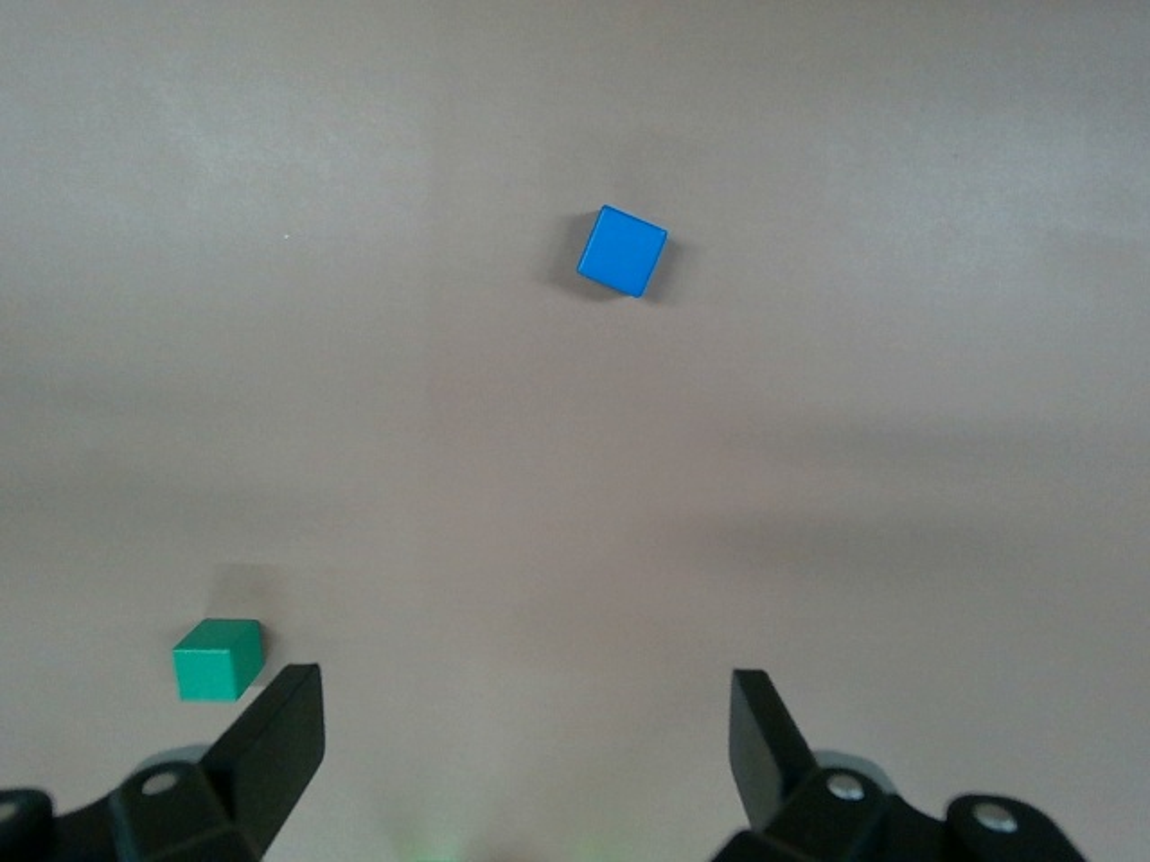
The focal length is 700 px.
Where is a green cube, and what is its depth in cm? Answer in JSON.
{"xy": [218, 659], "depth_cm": 56.5}
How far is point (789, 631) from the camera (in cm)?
61.2
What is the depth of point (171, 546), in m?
0.59
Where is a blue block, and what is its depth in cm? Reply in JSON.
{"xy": [624, 243], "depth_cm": 48.3}
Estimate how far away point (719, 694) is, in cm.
62.9
